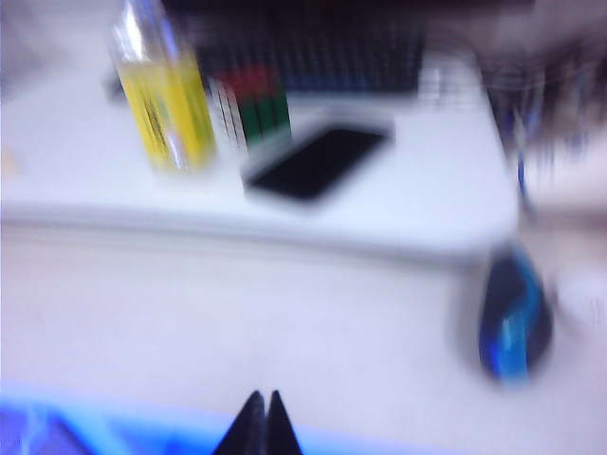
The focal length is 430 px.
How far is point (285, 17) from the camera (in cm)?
61.0
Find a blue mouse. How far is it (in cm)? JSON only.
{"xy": [514, 318], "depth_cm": 24.5}
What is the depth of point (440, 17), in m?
0.619
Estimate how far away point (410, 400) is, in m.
0.268
